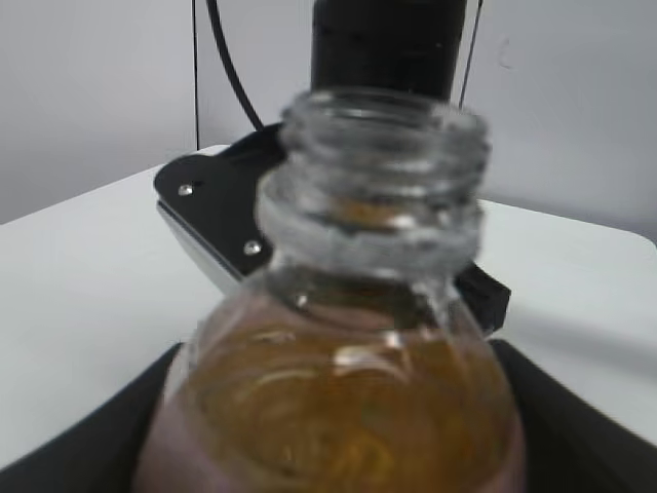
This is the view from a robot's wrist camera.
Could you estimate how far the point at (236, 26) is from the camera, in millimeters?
733 millimeters
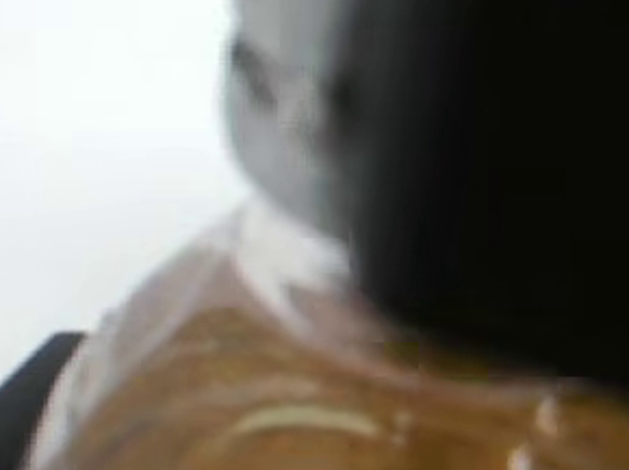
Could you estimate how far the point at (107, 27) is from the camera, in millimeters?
591 millimeters
